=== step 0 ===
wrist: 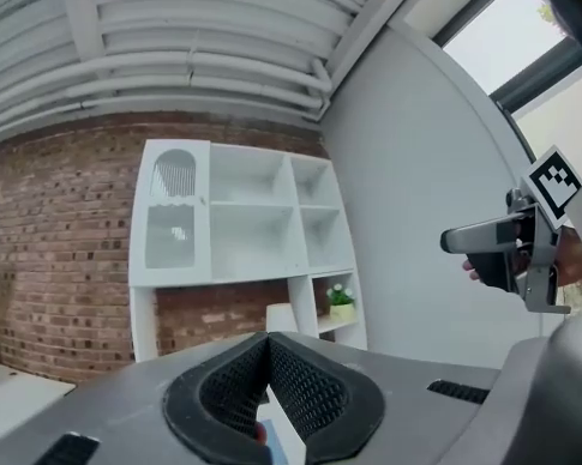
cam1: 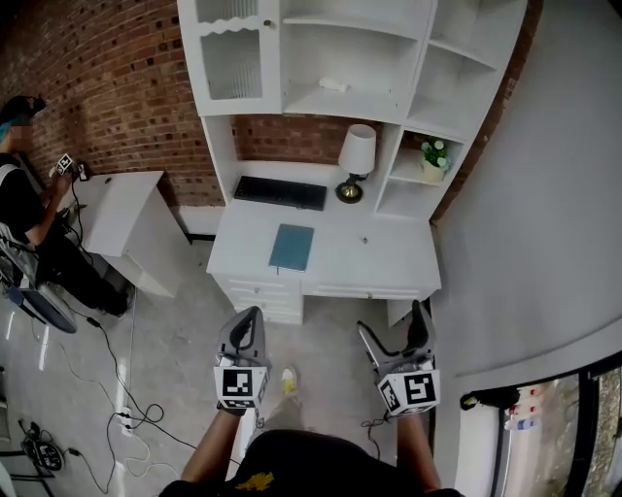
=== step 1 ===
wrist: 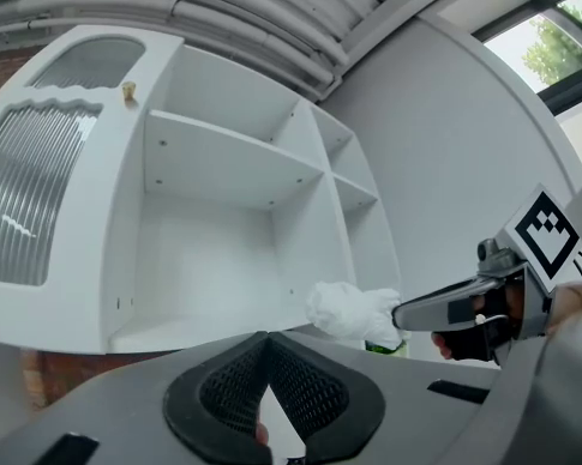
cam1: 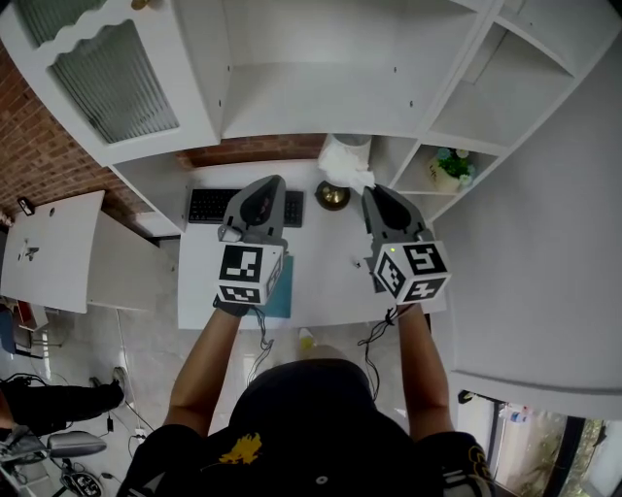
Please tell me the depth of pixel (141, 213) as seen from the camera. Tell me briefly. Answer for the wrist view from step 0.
Around 21.3 inches.

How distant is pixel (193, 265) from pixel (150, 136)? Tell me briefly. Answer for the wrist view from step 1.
Somewhere around 11.6 inches.

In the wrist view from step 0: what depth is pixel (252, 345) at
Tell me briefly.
3.3 inches, roughly.

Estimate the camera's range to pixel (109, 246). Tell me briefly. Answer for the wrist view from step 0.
Depth: 26.7 inches.

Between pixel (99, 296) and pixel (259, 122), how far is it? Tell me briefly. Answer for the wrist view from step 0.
My estimate is 64.5 inches.

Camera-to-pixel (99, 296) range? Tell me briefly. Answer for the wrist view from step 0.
It's about 22.9 inches away.

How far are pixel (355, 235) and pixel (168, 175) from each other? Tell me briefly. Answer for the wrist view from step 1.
I get 24.7 inches.

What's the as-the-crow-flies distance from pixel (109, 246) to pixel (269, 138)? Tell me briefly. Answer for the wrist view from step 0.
roughly 52.1 inches

